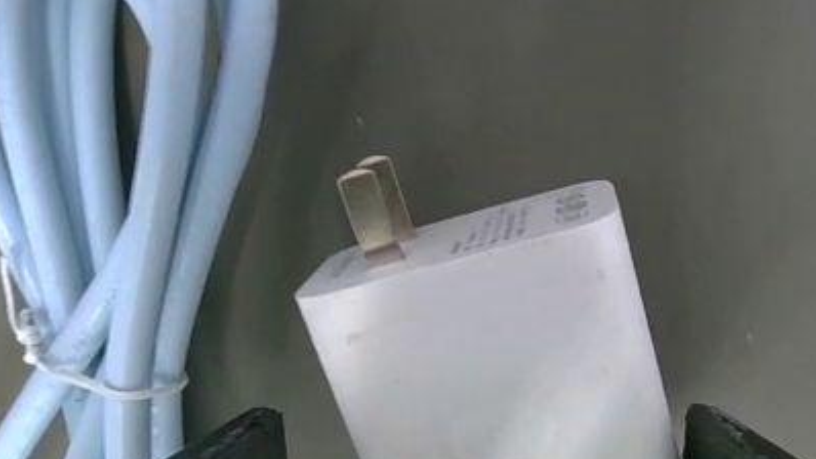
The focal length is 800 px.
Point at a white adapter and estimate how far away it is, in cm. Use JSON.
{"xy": [480, 341], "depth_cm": 12.4}
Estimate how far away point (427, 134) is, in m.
0.144
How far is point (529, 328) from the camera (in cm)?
12.2
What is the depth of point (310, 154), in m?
0.147
